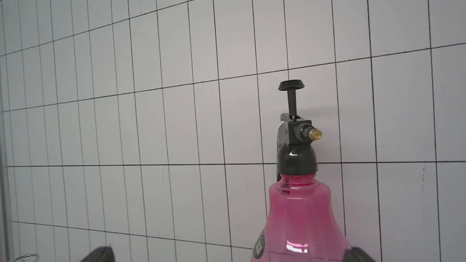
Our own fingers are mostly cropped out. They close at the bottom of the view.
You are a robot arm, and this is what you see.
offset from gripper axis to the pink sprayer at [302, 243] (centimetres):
8.9 right, then 16.1 down
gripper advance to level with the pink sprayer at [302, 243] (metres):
0.134
